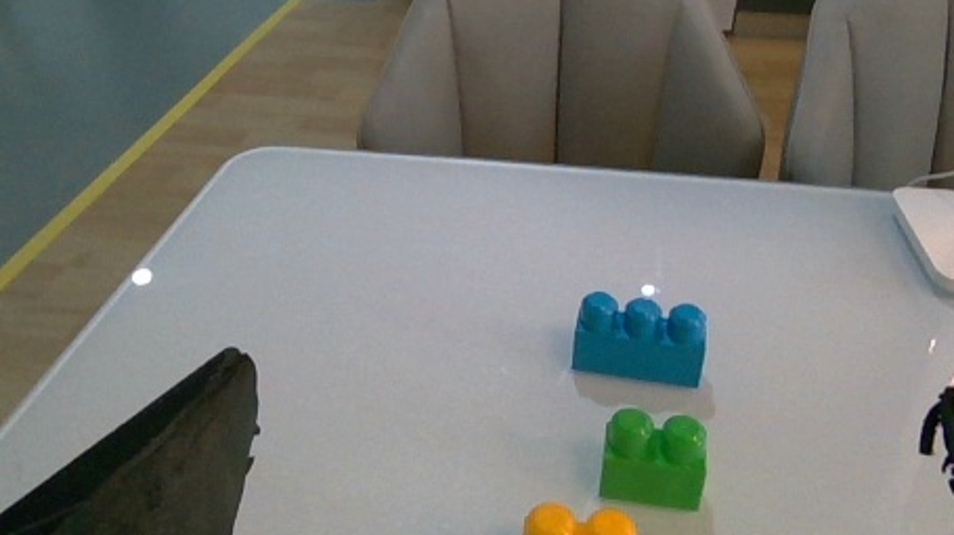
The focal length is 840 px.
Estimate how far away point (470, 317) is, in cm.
68.5
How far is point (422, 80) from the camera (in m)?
0.978
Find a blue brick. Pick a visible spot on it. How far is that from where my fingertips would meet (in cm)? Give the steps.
Where the fingertips would meet: pixel (591, 386), depth ≈ 10.2 cm
Blue brick: pixel (642, 345), depth ≈ 59.7 cm
Ahead = object depth - fingertip depth = 59.7 - 10.2 = 49.5 cm
Right of the fingertips ≈ 8.0 cm
Down from the fingertips ≈ 7.5 cm
Straight-line distance = √(ahead² + right² + down²) = √(49.5² + 8.0² + 7.5²) = 50.7 cm
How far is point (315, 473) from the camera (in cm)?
54.0
